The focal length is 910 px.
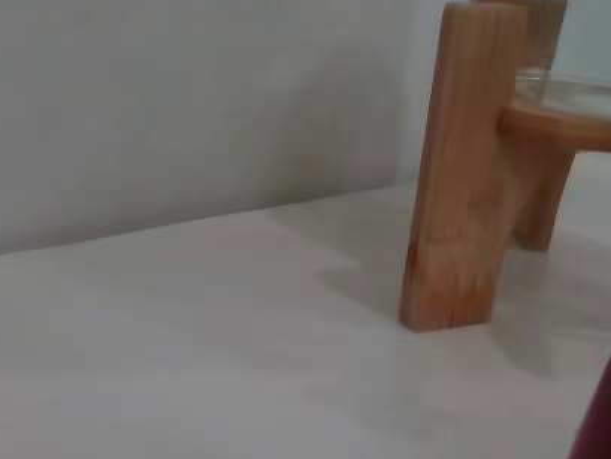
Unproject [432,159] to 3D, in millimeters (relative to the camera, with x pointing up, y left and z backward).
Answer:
(29, -53, -381)

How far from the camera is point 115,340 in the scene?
14.48 inches

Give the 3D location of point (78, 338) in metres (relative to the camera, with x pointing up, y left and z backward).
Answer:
(-0.044, 0.092, -0.365)

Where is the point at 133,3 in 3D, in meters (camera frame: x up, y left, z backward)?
(0.113, 0.086, -0.446)

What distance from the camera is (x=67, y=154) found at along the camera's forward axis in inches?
17.75

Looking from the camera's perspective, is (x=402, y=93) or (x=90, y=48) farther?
(x=402, y=93)

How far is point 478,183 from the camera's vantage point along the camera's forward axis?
1.281 feet

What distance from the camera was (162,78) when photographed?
47.1 centimetres

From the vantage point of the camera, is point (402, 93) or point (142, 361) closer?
point (142, 361)

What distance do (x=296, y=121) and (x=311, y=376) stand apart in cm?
22.1

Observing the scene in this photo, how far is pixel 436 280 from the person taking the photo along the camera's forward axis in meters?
0.399

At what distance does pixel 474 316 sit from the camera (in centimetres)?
41.6

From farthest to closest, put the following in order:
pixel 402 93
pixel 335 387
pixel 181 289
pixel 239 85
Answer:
pixel 402 93, pixel 239 85, pixel 181 289, pixel 335 387

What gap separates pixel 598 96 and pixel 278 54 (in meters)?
0.196

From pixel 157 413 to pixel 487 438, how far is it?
0.117m

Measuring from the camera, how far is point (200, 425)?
31.7 cm

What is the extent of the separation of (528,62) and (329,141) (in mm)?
187

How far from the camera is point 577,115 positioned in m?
0.374

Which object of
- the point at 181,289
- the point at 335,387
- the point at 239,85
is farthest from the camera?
the point at 239,85

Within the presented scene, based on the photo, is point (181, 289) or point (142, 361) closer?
point (142, 361)

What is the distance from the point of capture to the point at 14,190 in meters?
0.439

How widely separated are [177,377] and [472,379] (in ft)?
0.388

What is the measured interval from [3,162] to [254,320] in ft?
0.479
